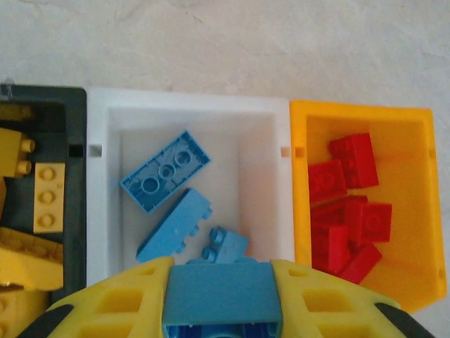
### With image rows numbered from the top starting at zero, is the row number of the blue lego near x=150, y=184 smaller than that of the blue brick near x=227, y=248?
yes

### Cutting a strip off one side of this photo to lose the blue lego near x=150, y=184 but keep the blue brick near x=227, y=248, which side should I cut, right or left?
left

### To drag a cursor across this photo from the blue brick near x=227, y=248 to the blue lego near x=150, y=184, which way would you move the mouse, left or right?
left

